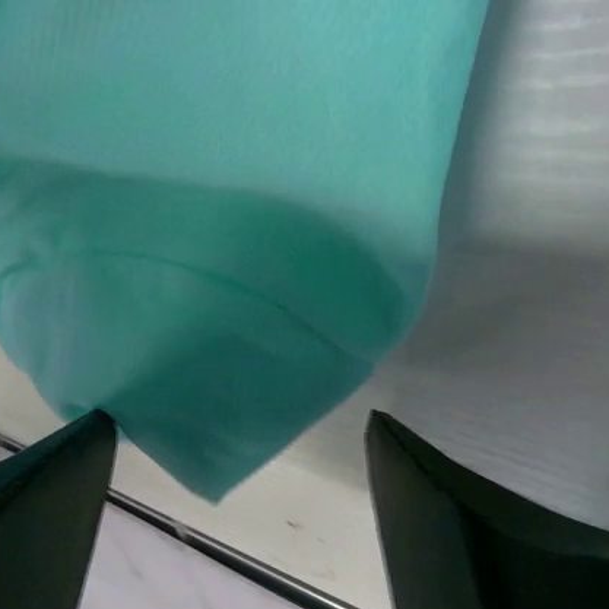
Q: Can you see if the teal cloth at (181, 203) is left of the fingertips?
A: Yes
